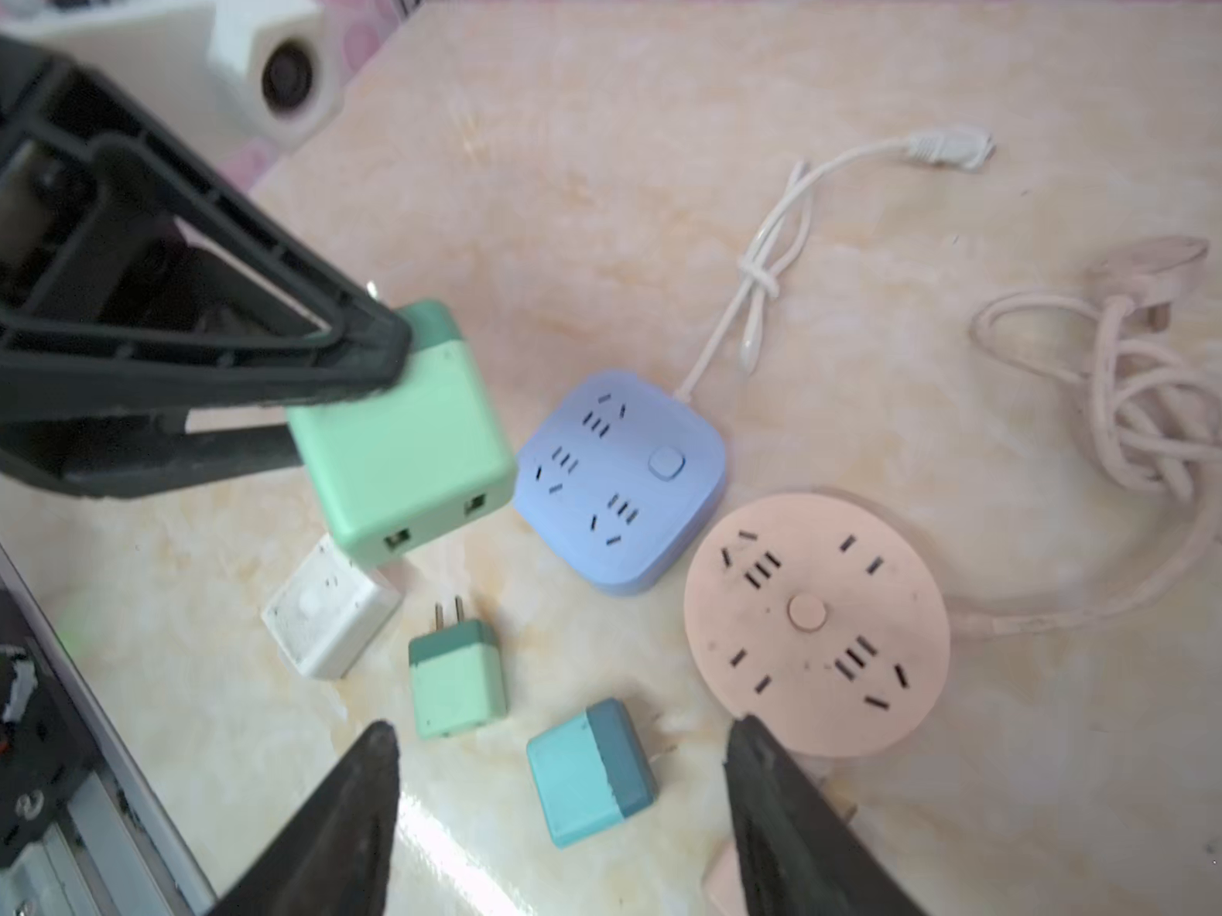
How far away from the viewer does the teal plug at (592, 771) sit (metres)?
0.217 m
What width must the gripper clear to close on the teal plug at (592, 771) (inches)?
1.9 in
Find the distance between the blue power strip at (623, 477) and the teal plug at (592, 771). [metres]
0.124 m
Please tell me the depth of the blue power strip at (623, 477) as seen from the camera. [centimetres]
26.4 cm
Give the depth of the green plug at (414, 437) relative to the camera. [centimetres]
10.8 cm
